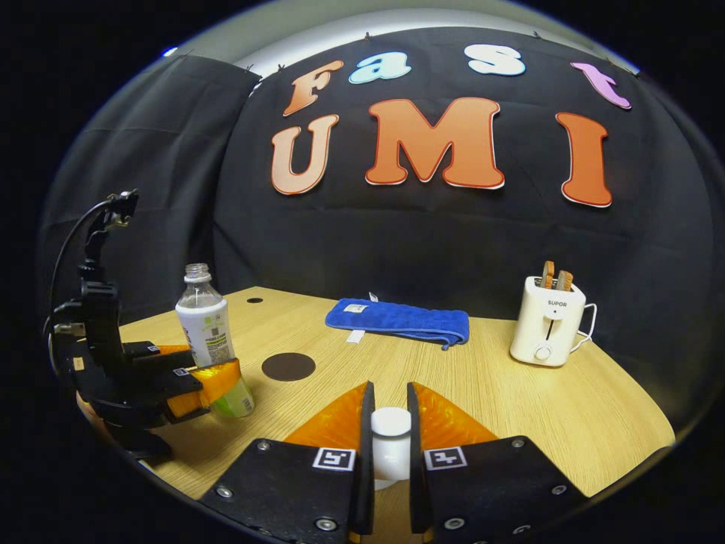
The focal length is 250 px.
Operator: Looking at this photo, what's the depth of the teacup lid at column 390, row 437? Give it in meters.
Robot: Maybe 0.087 meters.
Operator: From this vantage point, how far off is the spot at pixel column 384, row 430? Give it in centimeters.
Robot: It's 9.1 centimeters away.
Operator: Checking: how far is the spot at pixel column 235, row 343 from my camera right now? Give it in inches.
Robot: It's about 16.9 inches away.
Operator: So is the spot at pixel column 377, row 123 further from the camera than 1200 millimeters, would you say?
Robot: no
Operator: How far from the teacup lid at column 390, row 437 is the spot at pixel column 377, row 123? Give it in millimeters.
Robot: Roughly 707 millimeters.
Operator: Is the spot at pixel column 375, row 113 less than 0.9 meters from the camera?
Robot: yes
